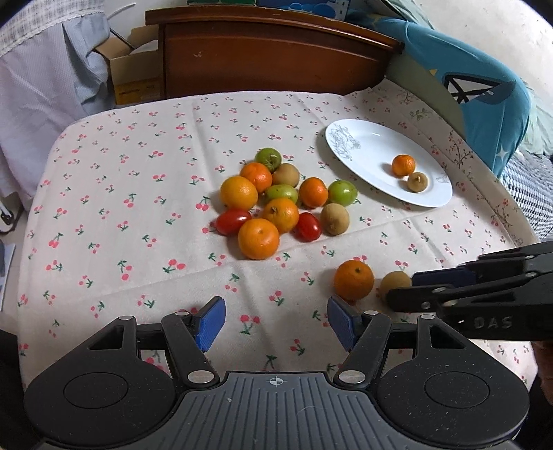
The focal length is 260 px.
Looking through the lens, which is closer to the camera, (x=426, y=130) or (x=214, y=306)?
(x=214, y=306)

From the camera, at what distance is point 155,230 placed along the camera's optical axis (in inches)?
8.25

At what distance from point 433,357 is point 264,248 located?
149mm

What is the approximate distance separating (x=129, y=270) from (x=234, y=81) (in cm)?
40.6

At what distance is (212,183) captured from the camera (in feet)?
0.83

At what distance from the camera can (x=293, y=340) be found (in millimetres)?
172

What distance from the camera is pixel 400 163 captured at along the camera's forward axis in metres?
0.31

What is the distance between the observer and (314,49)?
392mm

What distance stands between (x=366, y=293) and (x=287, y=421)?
6.18 inches

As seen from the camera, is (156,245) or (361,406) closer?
(361,406)

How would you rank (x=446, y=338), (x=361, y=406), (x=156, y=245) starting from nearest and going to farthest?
(x=361, y=406) < (x=446, y=338) < (x=156, y=245)

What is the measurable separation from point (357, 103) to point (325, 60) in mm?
112

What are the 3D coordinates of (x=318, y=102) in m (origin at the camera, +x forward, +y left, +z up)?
(0.432, -0.078, 0.256)

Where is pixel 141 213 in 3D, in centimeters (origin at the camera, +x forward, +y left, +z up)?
(21.8, 12.8, 2.5)

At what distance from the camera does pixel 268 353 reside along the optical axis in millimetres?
164

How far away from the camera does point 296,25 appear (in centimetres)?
33.6

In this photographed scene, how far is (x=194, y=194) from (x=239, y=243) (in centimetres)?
8.1

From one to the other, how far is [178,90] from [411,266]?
1.576 feet

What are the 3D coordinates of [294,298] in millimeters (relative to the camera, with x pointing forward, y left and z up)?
(193, -13, -45)

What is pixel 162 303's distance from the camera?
172 mm

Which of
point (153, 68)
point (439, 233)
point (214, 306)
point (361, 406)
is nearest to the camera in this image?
point (361, 406)

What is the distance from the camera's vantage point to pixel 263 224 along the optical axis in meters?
0.20

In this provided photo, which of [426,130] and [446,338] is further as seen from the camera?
[426,130]
